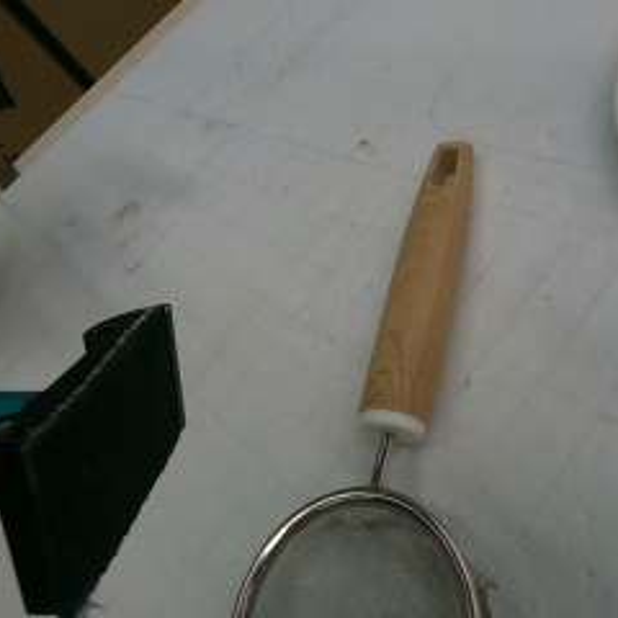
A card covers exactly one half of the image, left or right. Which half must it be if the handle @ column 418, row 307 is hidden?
right
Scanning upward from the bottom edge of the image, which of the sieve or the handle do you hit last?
the handle
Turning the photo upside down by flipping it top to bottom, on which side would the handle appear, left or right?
right
